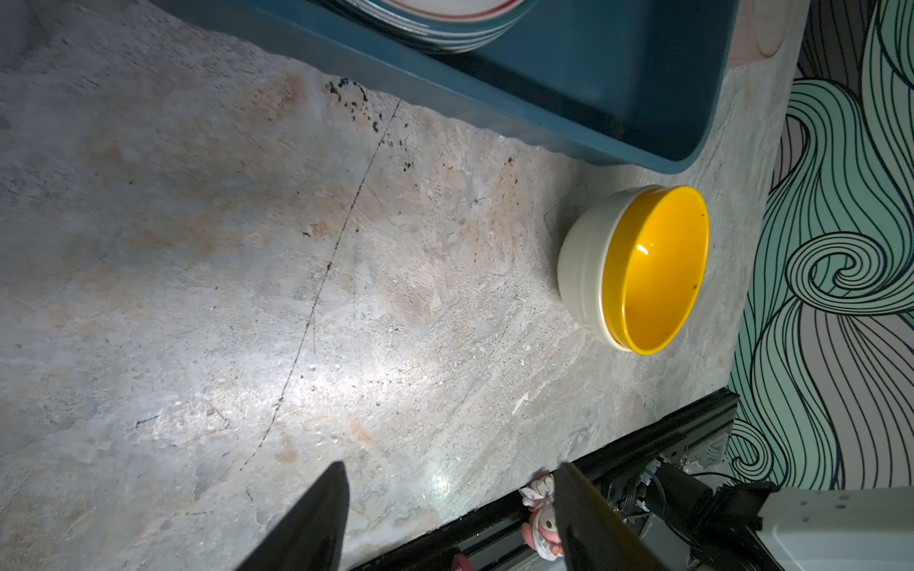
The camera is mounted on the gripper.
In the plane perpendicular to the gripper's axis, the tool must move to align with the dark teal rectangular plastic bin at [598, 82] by twelve centimetres right and eleven centimetres up.
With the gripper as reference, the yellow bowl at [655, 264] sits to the right.
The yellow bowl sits twenty-seven centimetres from the camera.
